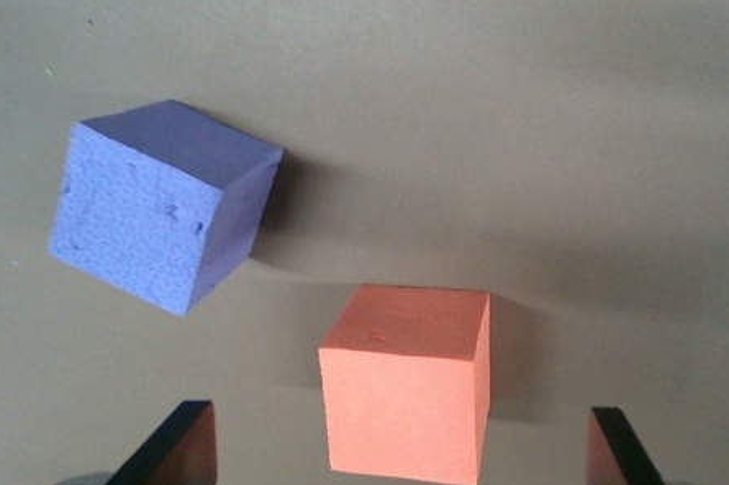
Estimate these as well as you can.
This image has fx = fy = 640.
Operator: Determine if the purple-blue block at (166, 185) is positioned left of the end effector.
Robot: Yes.
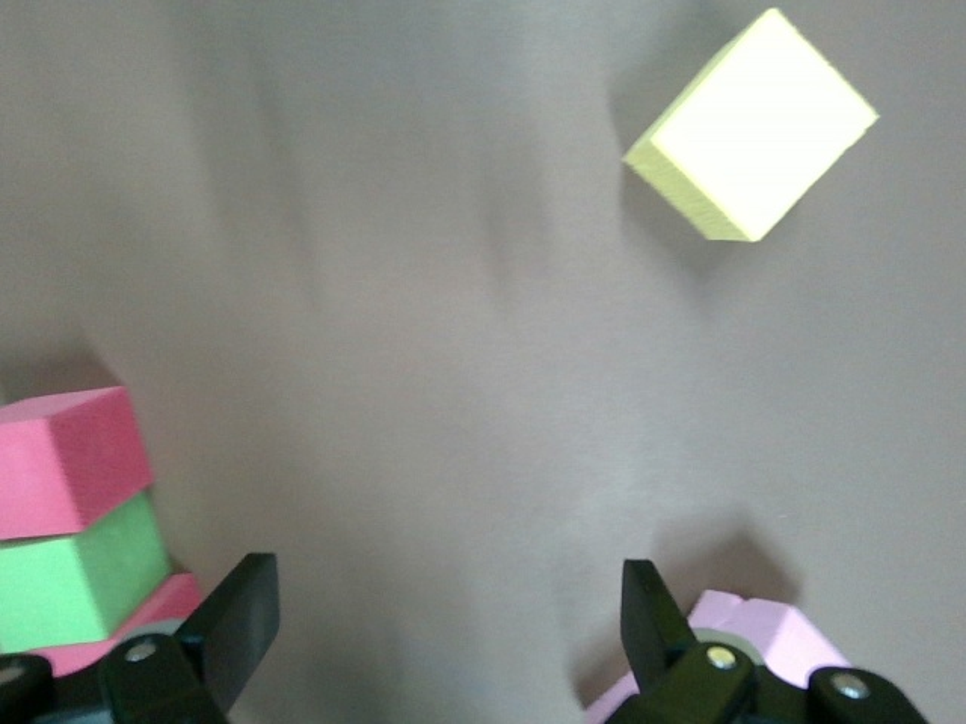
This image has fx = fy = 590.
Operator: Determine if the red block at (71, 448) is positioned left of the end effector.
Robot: Yes.
